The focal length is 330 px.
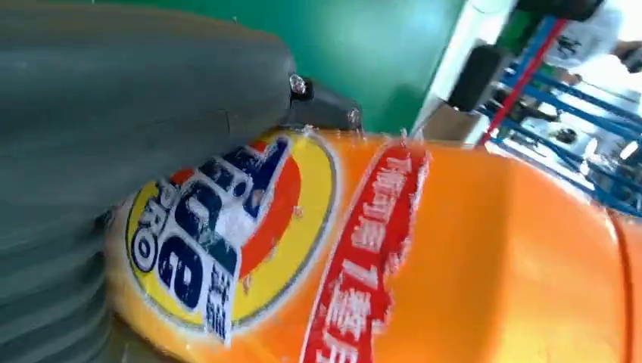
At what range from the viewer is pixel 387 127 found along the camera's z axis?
752 mm

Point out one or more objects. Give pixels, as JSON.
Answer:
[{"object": "held bottle", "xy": [453, 257]}]

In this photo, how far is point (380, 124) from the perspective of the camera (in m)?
0.707
